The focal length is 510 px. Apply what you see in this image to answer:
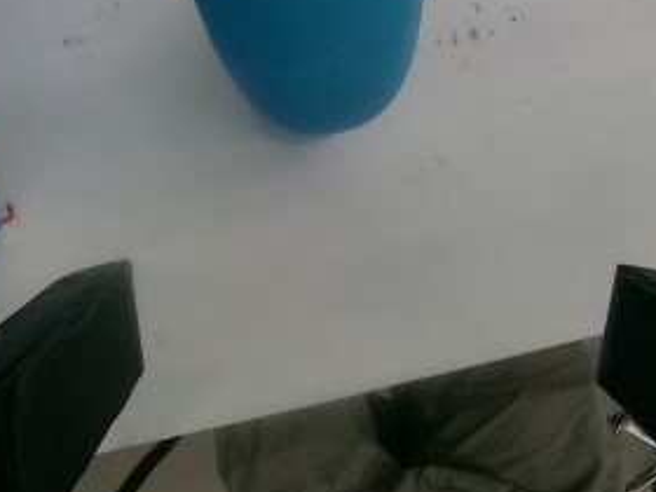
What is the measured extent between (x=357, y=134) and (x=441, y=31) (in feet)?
0.226

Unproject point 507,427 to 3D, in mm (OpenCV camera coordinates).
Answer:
(154, 156, 440)

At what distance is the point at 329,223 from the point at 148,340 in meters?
0.121

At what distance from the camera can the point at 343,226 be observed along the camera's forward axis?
0.282 metres

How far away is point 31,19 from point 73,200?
90 mm

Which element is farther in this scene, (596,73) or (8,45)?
(596,73)

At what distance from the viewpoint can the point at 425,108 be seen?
0.274m

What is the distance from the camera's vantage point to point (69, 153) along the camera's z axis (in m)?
0.260

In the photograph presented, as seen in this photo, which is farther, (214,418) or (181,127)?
(214,418)

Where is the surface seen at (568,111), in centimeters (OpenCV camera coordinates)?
(13.2, -7.4, 28.1)

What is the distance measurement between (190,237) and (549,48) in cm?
21.8

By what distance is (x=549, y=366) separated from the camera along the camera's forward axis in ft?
1.426

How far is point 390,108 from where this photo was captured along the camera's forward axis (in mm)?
272

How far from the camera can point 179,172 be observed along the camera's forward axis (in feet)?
0.877

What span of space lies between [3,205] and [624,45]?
0.342 meters

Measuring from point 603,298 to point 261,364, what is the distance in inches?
8.12

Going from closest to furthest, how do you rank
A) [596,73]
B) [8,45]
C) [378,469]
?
1. [8,45]
2. [596,73]
3. [378,469]

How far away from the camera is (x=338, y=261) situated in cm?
28.5

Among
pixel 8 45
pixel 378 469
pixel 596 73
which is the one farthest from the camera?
pixel 378 469

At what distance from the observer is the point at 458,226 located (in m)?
0.288

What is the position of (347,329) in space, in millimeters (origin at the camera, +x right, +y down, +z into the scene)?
(11, 48, 294)

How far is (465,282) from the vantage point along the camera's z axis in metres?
0.295

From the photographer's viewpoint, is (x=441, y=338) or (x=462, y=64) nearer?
(x=462, y=64)
